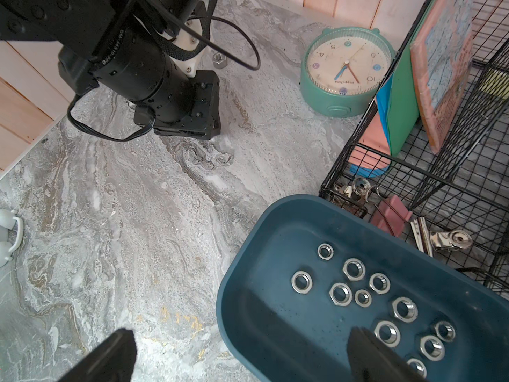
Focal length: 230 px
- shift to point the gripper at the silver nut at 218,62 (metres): left 0.050, up 0.117
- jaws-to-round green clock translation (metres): right 0.148, up 0.117, forward 0.332
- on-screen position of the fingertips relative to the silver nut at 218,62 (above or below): below
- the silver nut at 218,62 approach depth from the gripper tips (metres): 0.419
